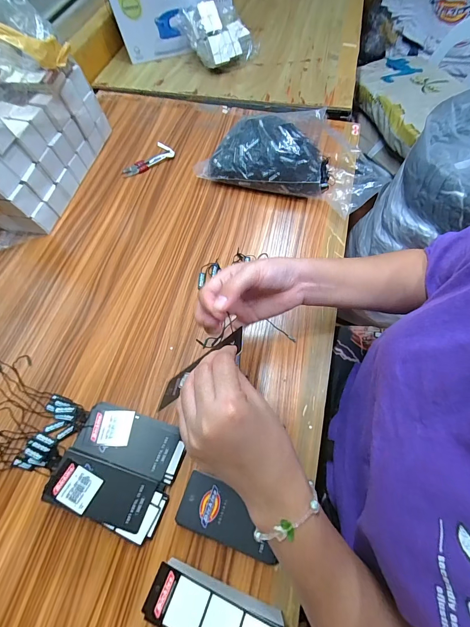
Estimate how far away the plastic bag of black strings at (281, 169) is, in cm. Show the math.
Opposite edges: (225, 134), (390, 178)
Real span ≈ 30.3 cm
Apparent span = √((390 - 225)² + (178 - 134)²) = 171 px
Focal length ≈ 300 px
Depth = focal length · real span / apparent span = 300 · 30.3 / 171 = 53.2 cm
